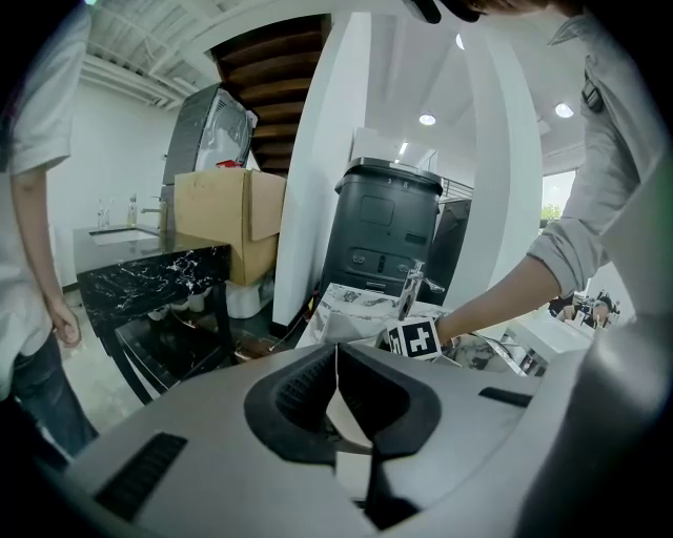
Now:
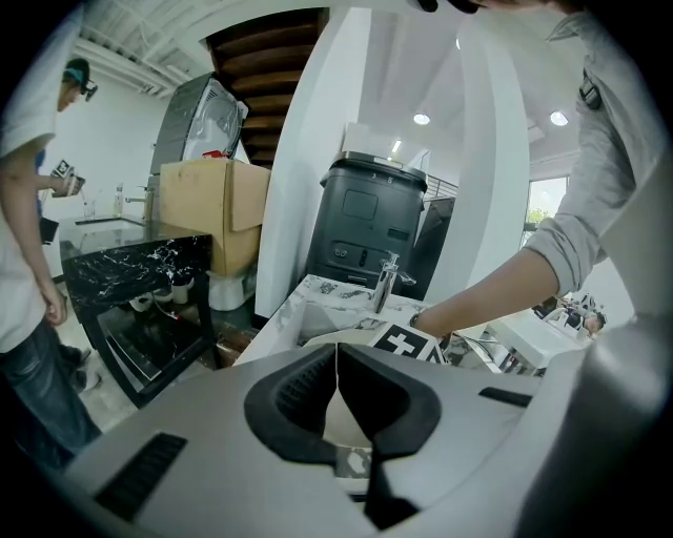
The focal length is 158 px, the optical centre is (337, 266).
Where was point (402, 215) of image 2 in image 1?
[418, 220]
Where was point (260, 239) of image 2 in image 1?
[277, 247]
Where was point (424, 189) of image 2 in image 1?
[439, 192]
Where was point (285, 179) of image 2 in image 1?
[301, 186]
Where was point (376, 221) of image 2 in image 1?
[394, 226]
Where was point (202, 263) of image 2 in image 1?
[221, 273]
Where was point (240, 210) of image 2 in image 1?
[258, 219]
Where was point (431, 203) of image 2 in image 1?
[445, 205]
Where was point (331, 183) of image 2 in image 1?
[346, 189]
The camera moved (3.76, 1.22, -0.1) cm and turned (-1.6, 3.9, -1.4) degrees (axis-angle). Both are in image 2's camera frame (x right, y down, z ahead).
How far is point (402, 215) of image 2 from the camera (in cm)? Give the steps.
In image 1: (418, 220)
Lens distortion: too large to triangulate
Depth ~ 76.2 cm
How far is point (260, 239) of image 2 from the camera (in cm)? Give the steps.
In image 1: (277, 247)
Lens distortion: small
Corrected for the turn = (277, 247) rotated by (1.6, -3.9, 1.4) degrees = (265, 240)
Parallax in x = 265 - 260 = 5 px, too small to triangulate
Depth ~ 77.0 cm
